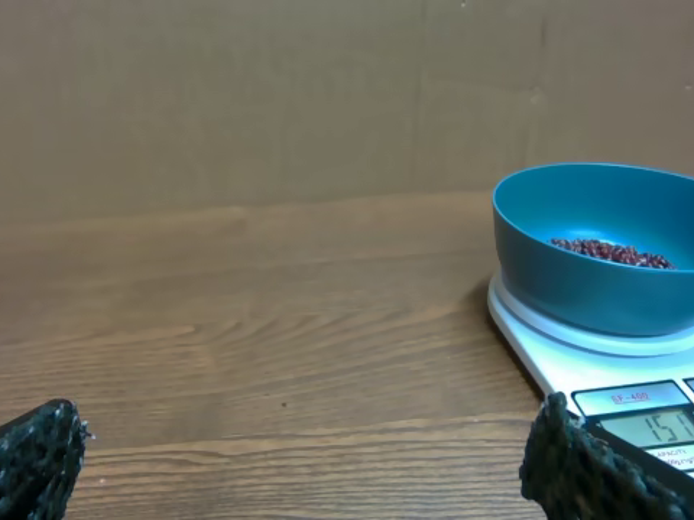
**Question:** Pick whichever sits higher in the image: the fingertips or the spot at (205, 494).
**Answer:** The fingertips

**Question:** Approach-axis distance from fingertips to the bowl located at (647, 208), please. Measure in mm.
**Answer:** 280 millimeters

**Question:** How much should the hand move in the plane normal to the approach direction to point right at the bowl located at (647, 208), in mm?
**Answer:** Right by 265 millimeters; down by 53 millimeters

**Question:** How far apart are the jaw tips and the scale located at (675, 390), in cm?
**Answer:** 29.2 centimeters

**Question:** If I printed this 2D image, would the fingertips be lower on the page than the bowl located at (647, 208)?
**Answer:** Yes

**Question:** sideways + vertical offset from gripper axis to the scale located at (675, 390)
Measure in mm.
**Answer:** Right by 220 millimeters; down by 122 millimeters

